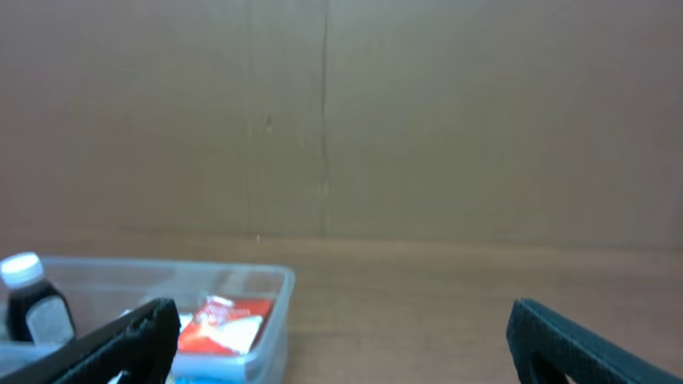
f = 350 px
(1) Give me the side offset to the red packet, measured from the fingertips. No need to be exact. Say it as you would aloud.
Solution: One hundred nine millimetres to the left
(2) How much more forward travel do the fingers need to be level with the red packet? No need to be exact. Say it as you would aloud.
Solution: One hundred sixty-four millimetres
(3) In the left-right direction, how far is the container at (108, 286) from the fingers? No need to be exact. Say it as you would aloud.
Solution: Two hundred sixty-six millimetres to the left
